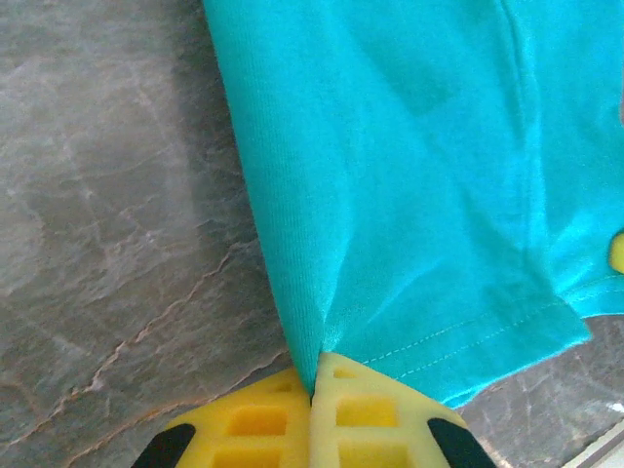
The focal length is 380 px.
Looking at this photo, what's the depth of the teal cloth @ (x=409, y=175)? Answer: It's about 13.0 centimetres away.
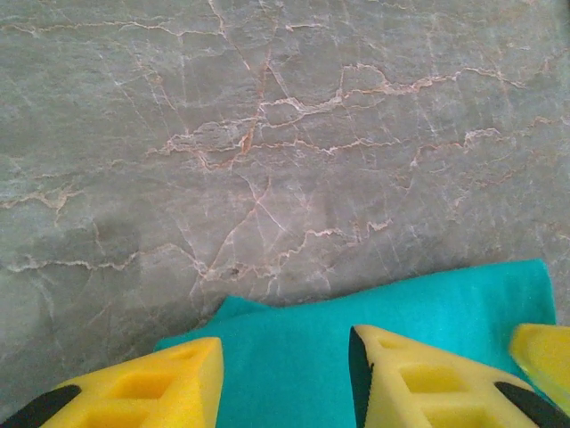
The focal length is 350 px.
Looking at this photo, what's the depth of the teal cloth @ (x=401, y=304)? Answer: It's about 14.9 centimetres away.
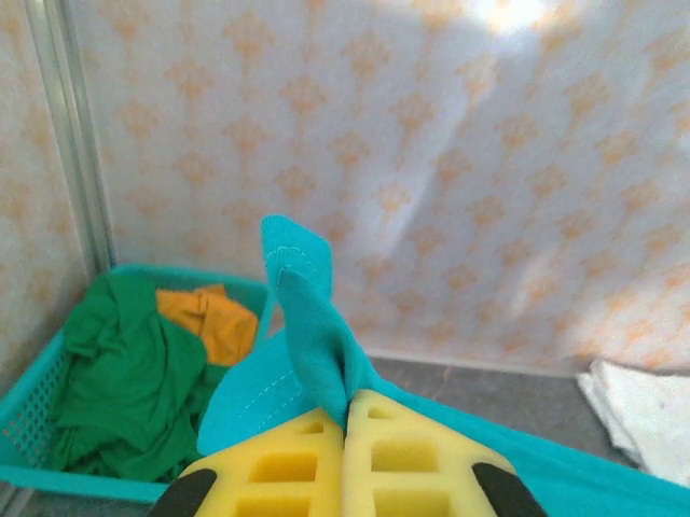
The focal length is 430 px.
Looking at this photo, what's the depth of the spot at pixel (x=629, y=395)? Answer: It's about 72.4 centimetres away.
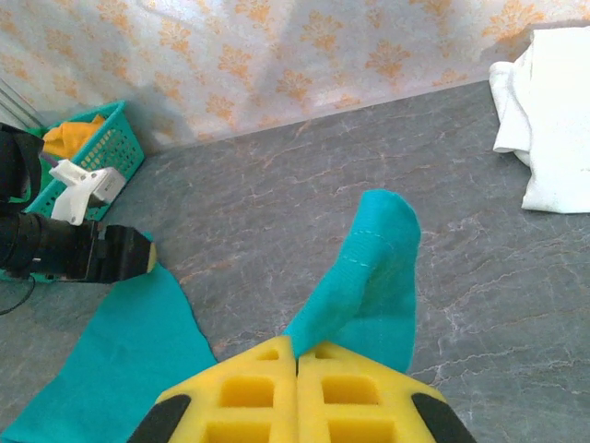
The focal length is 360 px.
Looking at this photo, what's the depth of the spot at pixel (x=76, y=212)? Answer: It's about 38.3 centimetres away.
